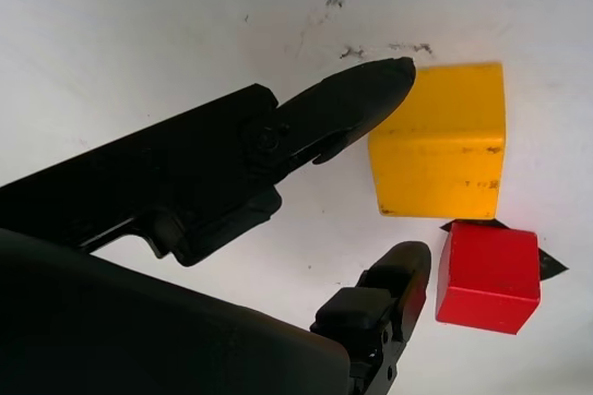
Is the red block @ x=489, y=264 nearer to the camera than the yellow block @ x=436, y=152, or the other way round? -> yellow block
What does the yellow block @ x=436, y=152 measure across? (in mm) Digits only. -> 48
